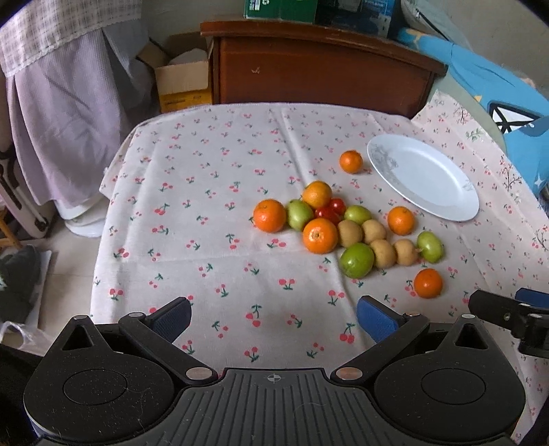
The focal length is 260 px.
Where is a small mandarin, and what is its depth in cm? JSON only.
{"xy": [351, 161], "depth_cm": 30.9}
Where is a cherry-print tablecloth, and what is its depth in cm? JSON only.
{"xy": [213, 213], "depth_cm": 25.9}
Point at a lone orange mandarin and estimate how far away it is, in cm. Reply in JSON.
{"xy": [428, 283], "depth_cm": 20.1}
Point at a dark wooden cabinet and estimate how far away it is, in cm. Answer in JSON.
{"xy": [319, 65], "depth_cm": 37.8}
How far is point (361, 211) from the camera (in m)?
0.25
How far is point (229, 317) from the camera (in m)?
0.19
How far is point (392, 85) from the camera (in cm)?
41.4
